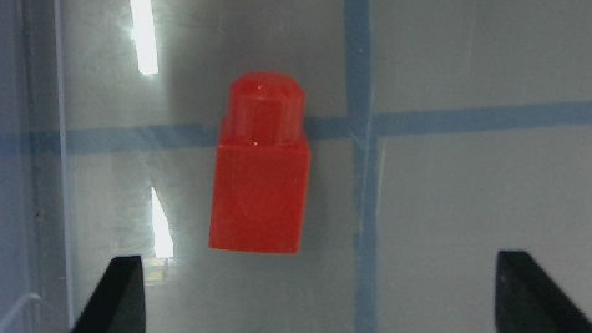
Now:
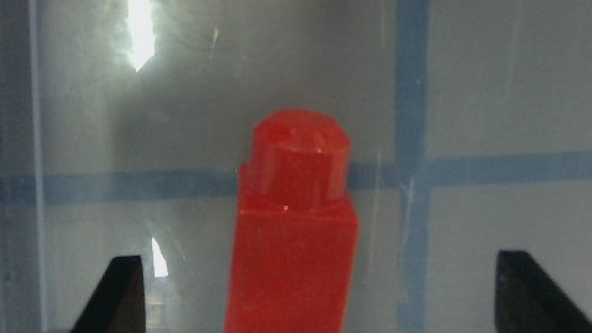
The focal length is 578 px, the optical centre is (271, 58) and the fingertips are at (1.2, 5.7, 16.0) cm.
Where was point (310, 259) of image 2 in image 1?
[273, 181]
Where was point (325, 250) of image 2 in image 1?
[284, 174]
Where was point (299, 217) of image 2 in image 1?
[264, 149]
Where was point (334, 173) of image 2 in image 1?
[291, 117]
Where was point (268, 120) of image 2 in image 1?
[241, 79]
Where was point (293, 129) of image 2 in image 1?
[260, 85]
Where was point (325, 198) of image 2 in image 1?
[285, 135]
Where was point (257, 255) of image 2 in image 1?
[232, 179]
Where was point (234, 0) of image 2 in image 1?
out of view
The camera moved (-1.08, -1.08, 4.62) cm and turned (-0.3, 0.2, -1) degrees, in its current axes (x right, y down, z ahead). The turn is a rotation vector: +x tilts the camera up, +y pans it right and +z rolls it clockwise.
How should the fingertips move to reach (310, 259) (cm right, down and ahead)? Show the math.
In image 1: (273, 181)
Lens distortion: small
Corrected for the turn = (273, 181) rotated by (0.3, -0.2, 1) degrees = (269, 178)
Parallax in y = 178 - 259 = -81 px
Pixels from centre = 178 - 58 = 120 px
Depth = (focal length * move down - pixels from centre * move ahead) / parallax = (578 * (-1.08) - 120 * 4.62) / (-81) = (-624.24 - 554.4) / (-81) = -1178.64 / (-81) = 14.6 cm
Right of the camera = (x - centre x) * depth / focal length = (310 - 271) * 14.6 / 578 = 1.0 cm
Down from the camera = (y - centre y) * depth / focal length = (259 - 58) * 14.6 / 578 = 5.1 cm
From the fingertips = (right, down, depth) - fingertips = (1.0, 5.1, 14.6) - (1.2, 5.7, 16.0) = (-0.2, -0.6, -1.4) cm
If I closed now, would that point be between the fingertips? yes
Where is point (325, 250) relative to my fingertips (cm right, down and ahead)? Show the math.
In image 1: (284, 174)
Lens distortion: small
Corrected for the turn = (284, 174) rotated by (0.3, -0.2, 1) degrees = (280, 171)
Parallax in y = 171 - 250 = -79 px
Pixels from centre = 171 - 58 = 113 px
Depth = (focal length * move down - pixels from centre * move ahead) / parallax = (578 * (-1.08) - 113 * 4.62) / (-79) = (-624.24 - 522.06) / (-79) = -1146.3 / (-79) = 14.5 cm
Right of the camera = (x - centre x) * depth / focal length = (325 - 271) * 14.5 / 578 = 1.4 cm
Down from the camera = (y - centre y) * depth / focal length = (250 - 58) * 14.5 / 578 = 4.8 cm
From the fingertips = (right, down, depth) - fingertips = (1.4, 4.8, 14.5) - (1.2, 5.7, 16.0) = (0.2, -0.9, -1.5) cm
If I closed now, would that point be between the fingertips? maybe
